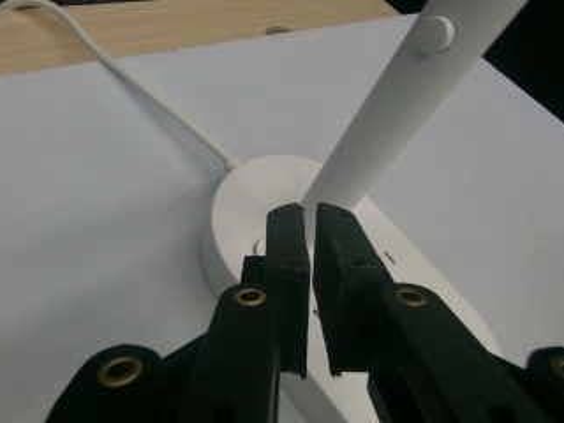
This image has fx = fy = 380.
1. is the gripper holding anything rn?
No, the jaws are nearly closed with nothing visible between them.
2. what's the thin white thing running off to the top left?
A cable
3. Distance between the table at (74, 34) and the spot at (291, 108) please
Answer in centimetres. Format: JSON
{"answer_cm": 17.5}
4. What is the depth value of the spot at (473, 187) in centimetres? Format: JSON
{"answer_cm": 32.0}
5. Which object, the table at (74, 34) or the spot at (376, 96), has more distance to the camera? Format: JSON
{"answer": "table at (74, 34)"}
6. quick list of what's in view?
A white device with a rounded base and a slanted arm, a white cable, a white surface, a wood-toned strip and the black gripper jaws.
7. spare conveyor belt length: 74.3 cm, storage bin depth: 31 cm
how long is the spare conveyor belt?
74.3 cm
